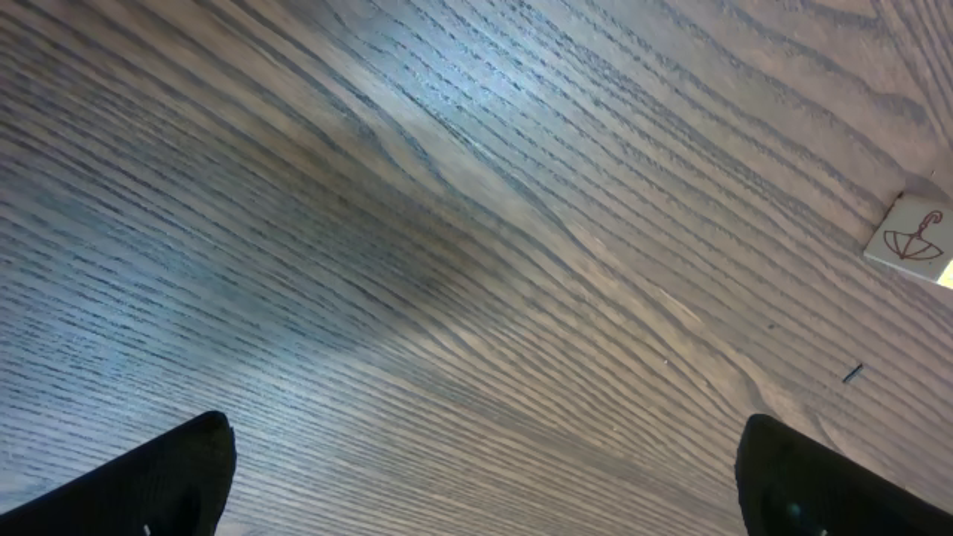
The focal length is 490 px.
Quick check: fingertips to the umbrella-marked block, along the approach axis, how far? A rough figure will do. 114 mm
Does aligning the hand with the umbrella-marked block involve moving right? yes
